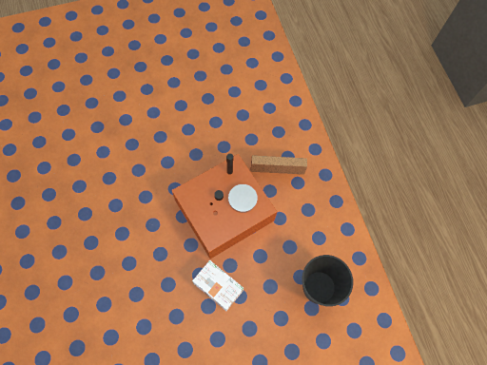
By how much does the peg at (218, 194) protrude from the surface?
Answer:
11 mm
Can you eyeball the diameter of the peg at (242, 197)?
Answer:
50 mm
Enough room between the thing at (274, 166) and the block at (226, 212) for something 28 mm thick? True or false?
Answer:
false
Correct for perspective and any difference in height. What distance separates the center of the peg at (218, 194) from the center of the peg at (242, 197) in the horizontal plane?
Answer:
42 mm
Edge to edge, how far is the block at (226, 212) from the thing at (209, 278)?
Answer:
8 mm
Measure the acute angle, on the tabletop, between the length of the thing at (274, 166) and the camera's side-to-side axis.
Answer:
2 degrees
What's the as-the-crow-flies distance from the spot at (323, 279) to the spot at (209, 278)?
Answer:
201 mm
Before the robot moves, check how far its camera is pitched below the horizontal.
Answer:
69 degrees
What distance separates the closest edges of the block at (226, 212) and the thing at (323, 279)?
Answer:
103 mm
